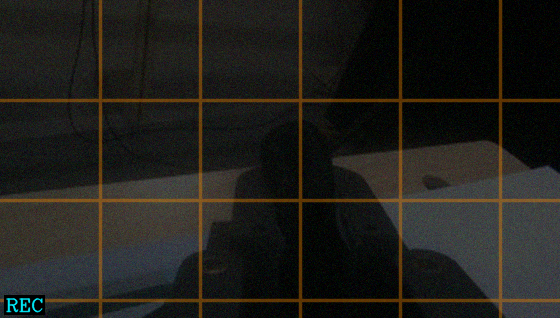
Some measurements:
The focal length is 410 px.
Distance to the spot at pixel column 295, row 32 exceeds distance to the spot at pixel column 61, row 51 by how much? The depth of the spot at pixel column 295, row 32 exceeds that of the spot at pixel column 61, row 51 by 480 millimetres.
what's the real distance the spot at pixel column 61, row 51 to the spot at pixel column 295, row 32 The 3D distance between the spot at pixel column 61, row 51 and the spot at pixel column 295, row 32 comes to 886 millimetres.
